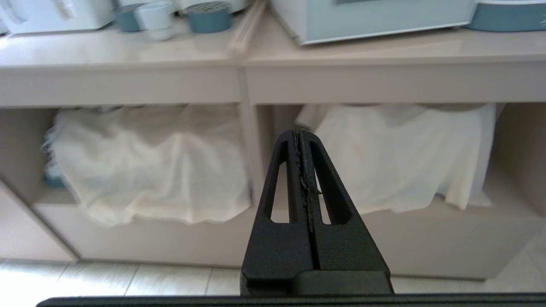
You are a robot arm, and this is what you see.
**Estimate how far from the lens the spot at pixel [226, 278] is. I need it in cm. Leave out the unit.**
110.1

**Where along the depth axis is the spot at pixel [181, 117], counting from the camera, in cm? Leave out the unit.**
91.3

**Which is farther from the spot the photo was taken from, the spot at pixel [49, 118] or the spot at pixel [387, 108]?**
spot at pixel [49, 118]

